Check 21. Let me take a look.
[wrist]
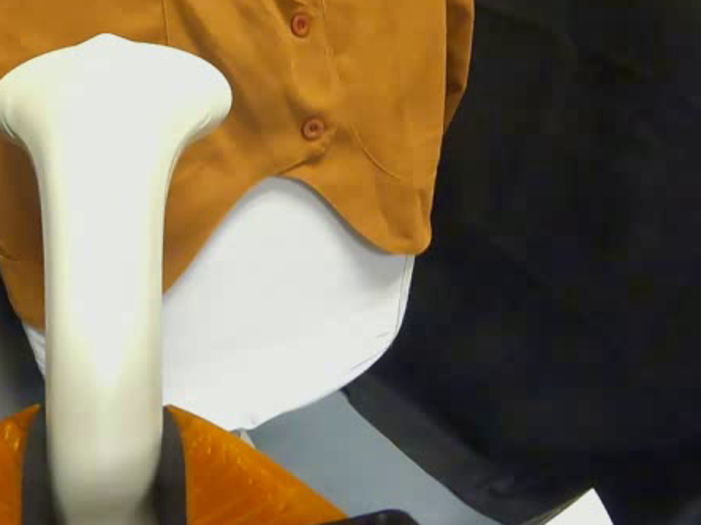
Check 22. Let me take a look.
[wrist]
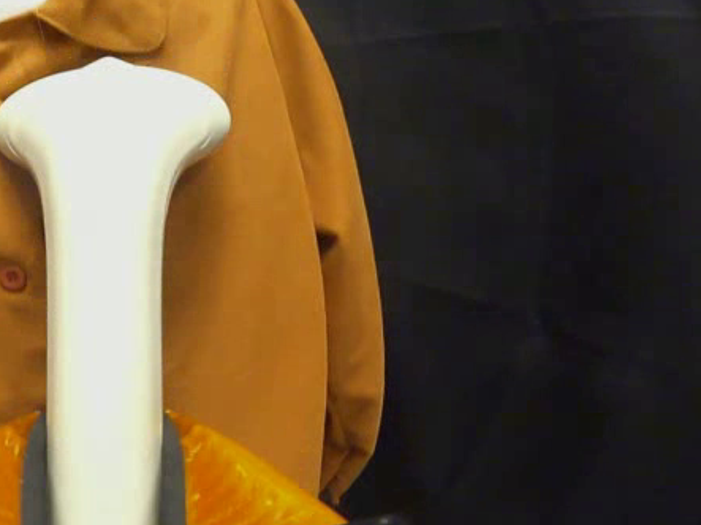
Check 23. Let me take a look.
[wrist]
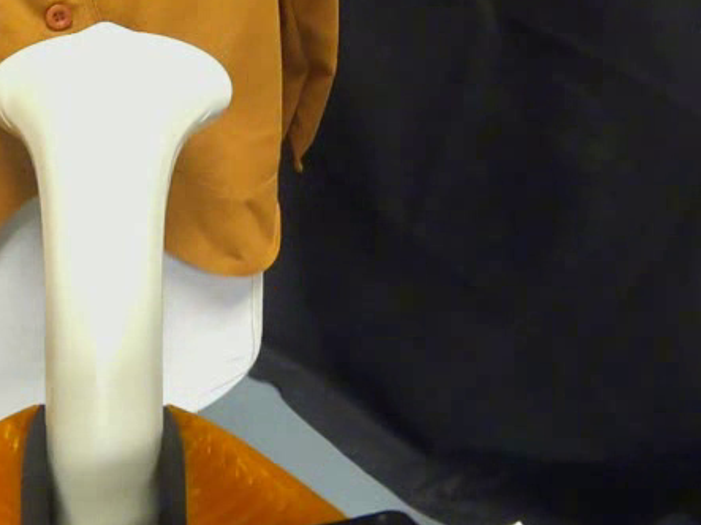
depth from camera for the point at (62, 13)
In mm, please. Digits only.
205
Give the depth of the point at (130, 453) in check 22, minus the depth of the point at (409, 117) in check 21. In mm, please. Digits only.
-289
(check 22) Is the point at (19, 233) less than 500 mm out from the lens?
Yes.
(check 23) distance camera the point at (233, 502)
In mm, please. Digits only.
92
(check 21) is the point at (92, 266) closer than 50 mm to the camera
No.
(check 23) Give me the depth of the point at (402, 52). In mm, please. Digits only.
637
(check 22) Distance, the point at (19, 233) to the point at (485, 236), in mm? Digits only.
553
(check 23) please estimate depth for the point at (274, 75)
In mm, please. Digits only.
320
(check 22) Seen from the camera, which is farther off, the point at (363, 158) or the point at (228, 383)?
point at (363, 158)
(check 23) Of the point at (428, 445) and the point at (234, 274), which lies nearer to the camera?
point at (234, 274)
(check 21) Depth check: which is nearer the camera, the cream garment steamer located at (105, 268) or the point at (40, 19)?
cream garment steamer located at (105, 268)
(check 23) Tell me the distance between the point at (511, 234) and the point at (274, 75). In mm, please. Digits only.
466
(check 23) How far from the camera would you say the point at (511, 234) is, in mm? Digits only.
685
